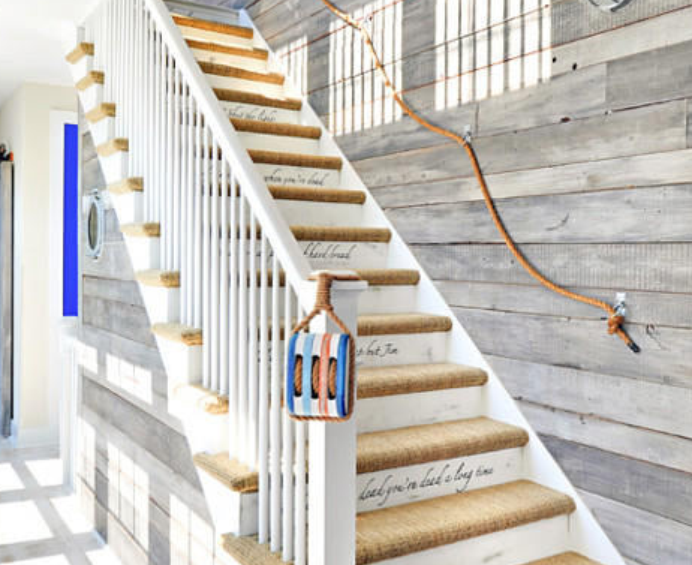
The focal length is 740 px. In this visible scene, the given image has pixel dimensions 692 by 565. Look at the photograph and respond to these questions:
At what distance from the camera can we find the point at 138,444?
10.2ft

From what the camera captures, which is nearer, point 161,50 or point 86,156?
point 161,50

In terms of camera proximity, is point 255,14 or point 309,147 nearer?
point 309,147

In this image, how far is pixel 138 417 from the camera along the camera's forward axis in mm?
3135

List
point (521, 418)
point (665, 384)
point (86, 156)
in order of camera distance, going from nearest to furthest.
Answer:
1. point (665, 384)
2. point (521, 418)
3. point (86, 156)

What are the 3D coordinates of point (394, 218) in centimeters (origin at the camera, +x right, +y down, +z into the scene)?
(22, -29, 330)

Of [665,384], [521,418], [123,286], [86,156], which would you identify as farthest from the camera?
[86,156]

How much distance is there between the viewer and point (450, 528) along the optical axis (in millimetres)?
2234

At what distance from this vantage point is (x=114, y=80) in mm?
3443

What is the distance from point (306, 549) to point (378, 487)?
0.40 meters

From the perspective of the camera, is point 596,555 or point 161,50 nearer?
point 596,555

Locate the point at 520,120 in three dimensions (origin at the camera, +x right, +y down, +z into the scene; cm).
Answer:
(63, -58, 263)

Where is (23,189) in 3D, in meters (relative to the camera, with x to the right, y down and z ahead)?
(-2.37, -0.68, 5.45)

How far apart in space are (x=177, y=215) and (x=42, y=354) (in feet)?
11.0

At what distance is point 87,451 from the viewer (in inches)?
155

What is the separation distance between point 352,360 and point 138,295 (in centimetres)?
175

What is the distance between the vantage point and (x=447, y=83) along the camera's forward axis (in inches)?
117

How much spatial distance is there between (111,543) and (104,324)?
40.5 inches

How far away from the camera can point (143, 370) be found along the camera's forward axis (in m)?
3.06

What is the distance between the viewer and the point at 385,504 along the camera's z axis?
2387 mm

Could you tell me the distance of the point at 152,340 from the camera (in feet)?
9.68

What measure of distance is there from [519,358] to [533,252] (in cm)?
40

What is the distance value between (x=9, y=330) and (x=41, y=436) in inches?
33.9
